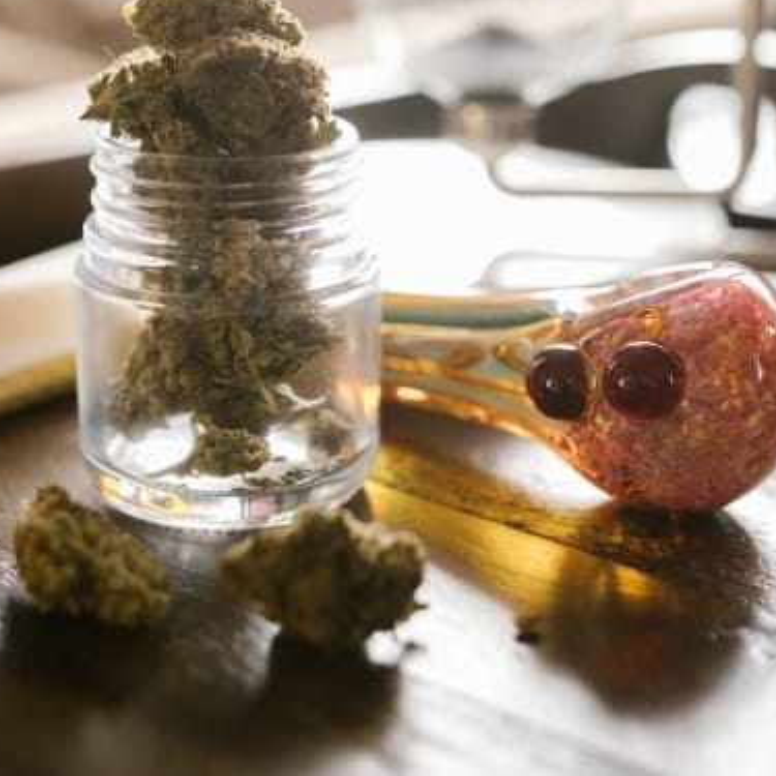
For the clear glass jar at column 228, row 334, the width is 4.8cm.
The cannabis crumb at column 327, row 576 appears at a camera distance of 36.8cm.
The longest measurement of the cannabis crumb at column 327, row 576 is around 2.9cm.
